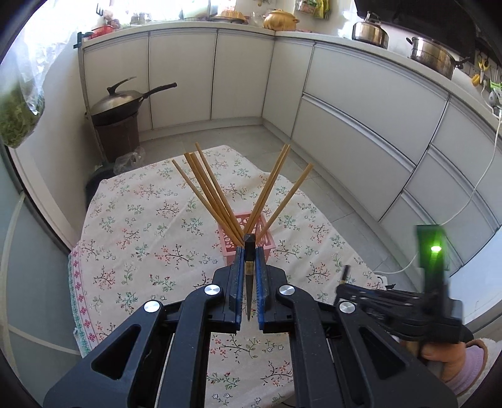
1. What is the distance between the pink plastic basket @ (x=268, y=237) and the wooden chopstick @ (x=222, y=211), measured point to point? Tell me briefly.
3.2 inches
